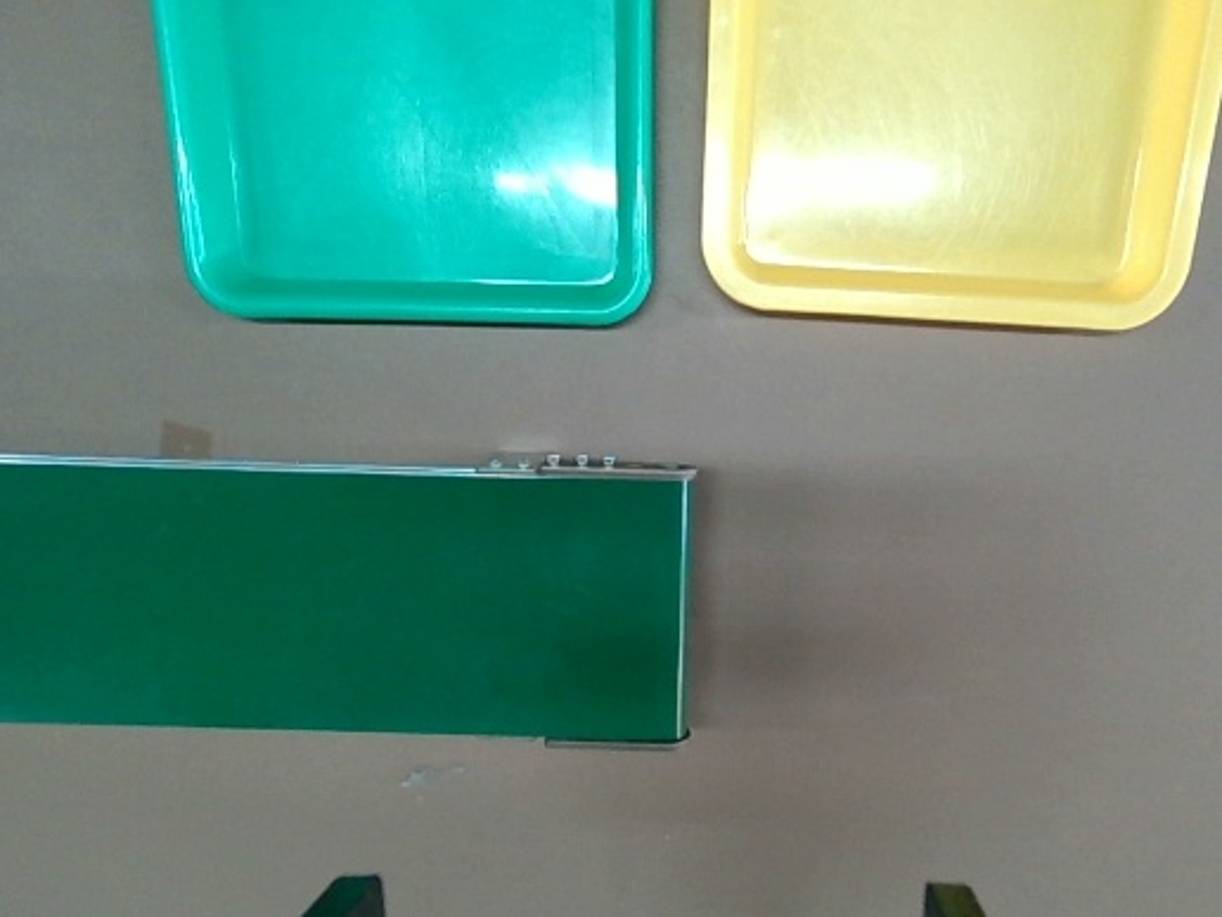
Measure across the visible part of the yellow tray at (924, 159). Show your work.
Real size ~ 26.5 cm
Opposite edges: (706, 164), (1206, 164)
Apparent size = 1206 - 706 = 500 px
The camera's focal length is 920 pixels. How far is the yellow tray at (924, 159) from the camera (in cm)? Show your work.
Depth = focal length * real size / apparent size = 920 * 26.5 / 500 = 48.8 cm
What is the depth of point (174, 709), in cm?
51.1
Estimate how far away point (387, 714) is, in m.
0.513
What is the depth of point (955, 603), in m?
0.572
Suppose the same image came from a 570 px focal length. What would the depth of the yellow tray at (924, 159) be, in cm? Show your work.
Depth = focal length * real size / apparent size = 570 * 26.5 / 500 = 30.2 cm
